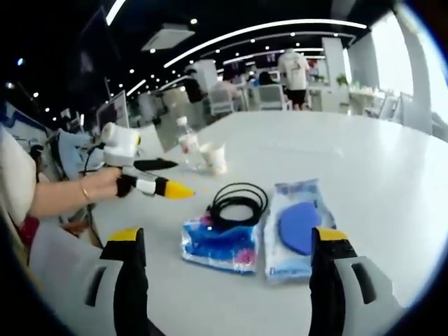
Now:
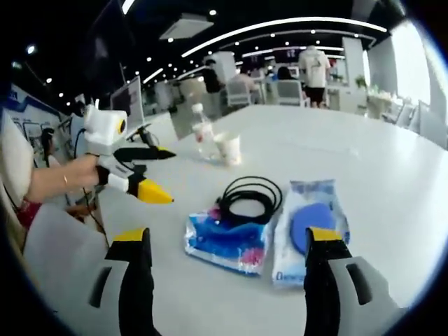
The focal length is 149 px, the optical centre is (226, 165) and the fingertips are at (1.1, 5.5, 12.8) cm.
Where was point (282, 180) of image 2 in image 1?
[267, 184]
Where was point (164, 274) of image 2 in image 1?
[162, 279]
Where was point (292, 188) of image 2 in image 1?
[277, 191]
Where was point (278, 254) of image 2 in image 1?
[269, 252]
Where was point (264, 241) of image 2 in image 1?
[254, 241]
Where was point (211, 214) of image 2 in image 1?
[203, 221]
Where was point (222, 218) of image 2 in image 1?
[214, 223]
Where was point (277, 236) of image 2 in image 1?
[266, 236]
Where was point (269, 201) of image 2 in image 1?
[256, 204]
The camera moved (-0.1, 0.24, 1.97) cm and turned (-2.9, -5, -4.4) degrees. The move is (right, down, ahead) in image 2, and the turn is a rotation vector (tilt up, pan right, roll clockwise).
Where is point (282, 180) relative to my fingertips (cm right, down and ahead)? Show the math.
Same point in image 1: (267, 184)
Lens distortion: small
Corrected for the turn = (267, 184) rotated by (2.9, 5, 4.4) degrees = (280, 180)
Shift in x = 280 - 282 = -2 px, too small to triangulate
Depth: about 32.2 cm
Right of the camera: about 12.7 cm
Down from the camera: about 3.4 cm
From the fingertips = (right, down, depth) - fingertips = (12.7, 3.4, 32.2) - (1.1, 5.5, 12.8) = (11.6, -2.1, 19.4) cm
Between the fingers? no
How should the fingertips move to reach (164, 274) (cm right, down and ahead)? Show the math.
Same point in image 1: (162, 279)
Lens distortion: too large to triangulate
Depth: about 17.8 cm
Right of the camera: about -10.1 cm
Down from the camera: about 17.7 cm
From the fingertips = (right, down, depth) - fingertips = (-10.1, 17.7, 17.8) - (1.1, 5.5, 12.8) = (-11.2, 12.2, 5.0) cm
Between the fingers? no
